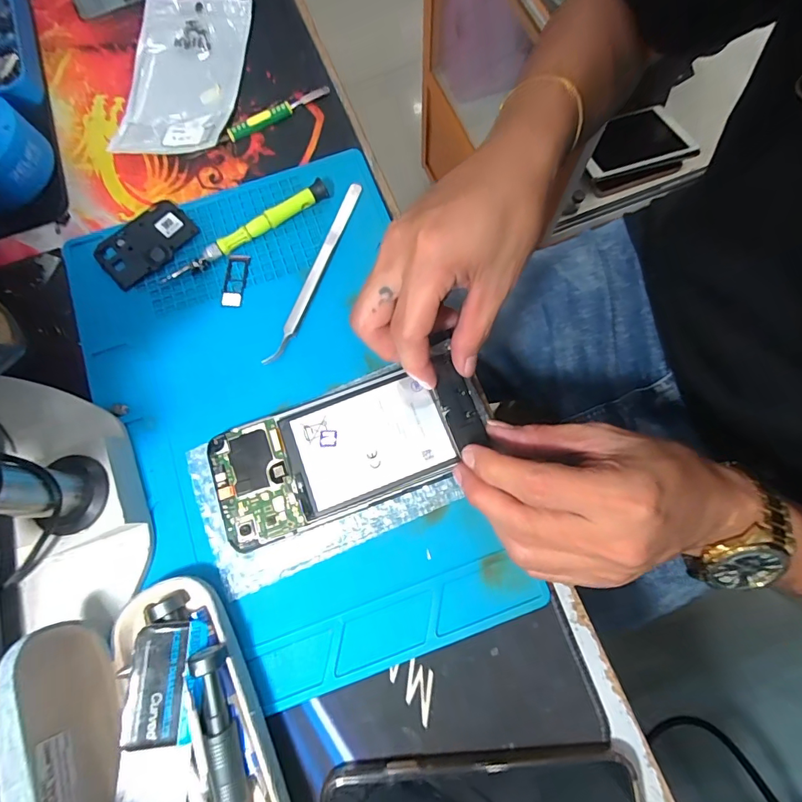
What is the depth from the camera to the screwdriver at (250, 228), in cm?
31.4
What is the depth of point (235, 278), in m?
0.309
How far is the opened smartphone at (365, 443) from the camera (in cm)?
26.9
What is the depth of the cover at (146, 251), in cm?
31.9
